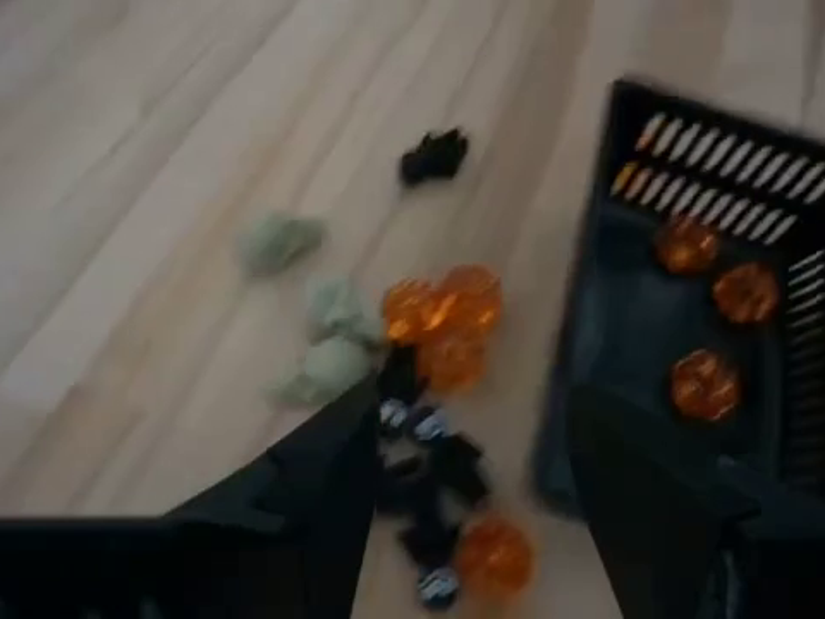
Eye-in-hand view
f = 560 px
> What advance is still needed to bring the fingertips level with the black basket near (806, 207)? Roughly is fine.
12 centimeters
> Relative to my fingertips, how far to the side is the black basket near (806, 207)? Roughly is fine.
14 centimeters right
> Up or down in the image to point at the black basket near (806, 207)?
up
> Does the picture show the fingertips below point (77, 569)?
no
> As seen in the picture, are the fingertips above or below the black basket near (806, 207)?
below
